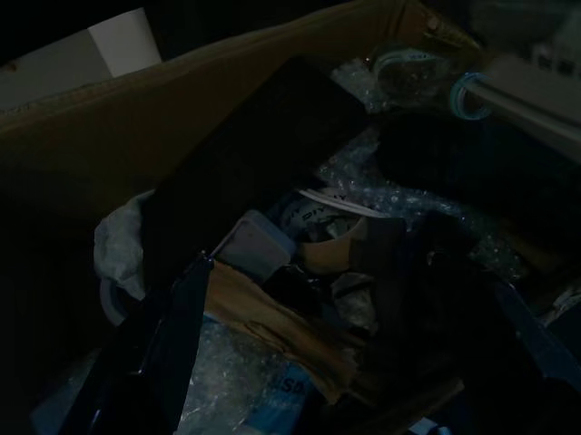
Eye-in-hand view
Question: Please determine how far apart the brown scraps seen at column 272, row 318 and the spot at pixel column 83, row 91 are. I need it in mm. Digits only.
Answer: 241

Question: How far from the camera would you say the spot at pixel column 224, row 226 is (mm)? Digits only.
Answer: 306

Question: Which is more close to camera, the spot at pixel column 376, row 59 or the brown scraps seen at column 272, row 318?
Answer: brown scraps seen at column 272, row 318

